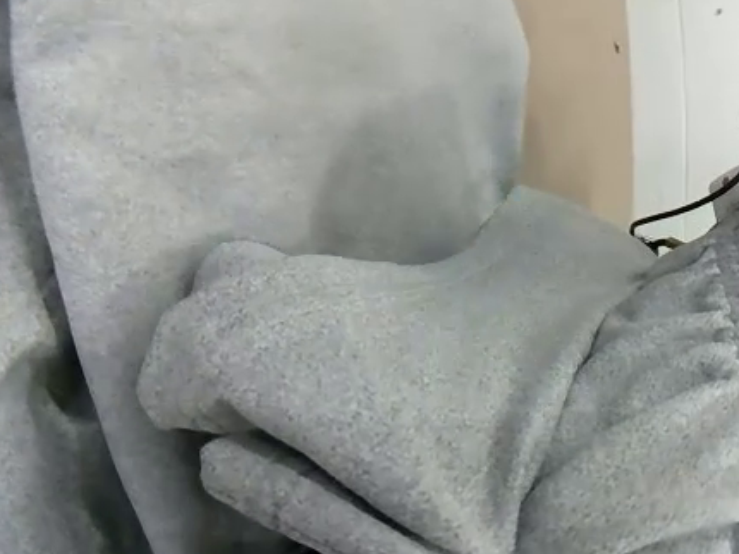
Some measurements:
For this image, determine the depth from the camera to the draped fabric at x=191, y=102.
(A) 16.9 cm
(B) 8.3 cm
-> (A) 16.9 cm
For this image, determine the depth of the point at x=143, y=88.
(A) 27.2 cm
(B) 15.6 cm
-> (B) 15.6 cm
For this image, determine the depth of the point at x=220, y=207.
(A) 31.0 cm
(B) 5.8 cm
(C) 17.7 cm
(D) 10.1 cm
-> (C) 17.7 cm
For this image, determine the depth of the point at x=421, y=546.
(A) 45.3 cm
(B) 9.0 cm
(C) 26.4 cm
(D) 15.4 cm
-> (B) 9.0 cm
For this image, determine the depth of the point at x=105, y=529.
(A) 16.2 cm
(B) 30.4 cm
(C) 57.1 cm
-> (A) 16.2 cm
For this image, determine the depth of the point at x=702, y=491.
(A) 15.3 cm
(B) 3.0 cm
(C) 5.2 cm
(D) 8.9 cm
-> (D) 8.9 cm
